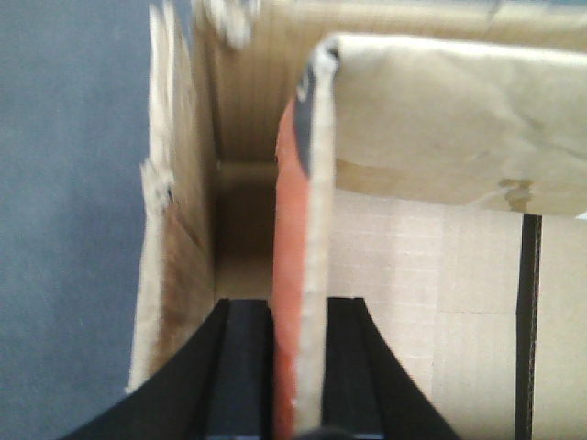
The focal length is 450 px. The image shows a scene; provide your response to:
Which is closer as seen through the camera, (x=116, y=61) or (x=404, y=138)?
(x=404, y=138)

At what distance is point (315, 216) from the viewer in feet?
0.294

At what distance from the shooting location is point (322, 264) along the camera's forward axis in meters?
0.086

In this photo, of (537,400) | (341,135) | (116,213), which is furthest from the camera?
(116,213)

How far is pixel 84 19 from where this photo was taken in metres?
0.439

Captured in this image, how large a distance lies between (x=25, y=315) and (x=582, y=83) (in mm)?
385

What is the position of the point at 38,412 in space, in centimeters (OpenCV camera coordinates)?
(-17.8, 15.5, 33.1)

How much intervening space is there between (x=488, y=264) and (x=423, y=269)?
0.044m

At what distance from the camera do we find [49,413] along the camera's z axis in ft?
1.091

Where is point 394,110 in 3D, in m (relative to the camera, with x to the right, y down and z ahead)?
(0.033, -0.027, 0.135)

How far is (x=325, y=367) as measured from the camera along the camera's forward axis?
77 millimetres

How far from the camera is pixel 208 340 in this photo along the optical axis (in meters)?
0.088

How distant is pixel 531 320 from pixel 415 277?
3.18 inches

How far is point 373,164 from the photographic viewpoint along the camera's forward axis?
201 mm

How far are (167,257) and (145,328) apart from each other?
0.066ft

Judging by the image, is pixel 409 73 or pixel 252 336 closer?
pixel 252 336

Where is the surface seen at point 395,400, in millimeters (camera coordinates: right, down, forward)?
(18, 31, 71)

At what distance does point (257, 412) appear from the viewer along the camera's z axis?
7.2 cm

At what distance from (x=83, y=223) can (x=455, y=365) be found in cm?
30.2

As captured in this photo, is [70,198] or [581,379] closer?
[581,379]

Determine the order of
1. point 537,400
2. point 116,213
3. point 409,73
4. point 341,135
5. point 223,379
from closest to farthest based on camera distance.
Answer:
1. point 223,379
2. point 409,73
3. point 341,135
4. point 537,400
5. point 116,213

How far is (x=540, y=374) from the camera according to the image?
290mm

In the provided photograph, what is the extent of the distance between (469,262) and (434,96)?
0.658 feet
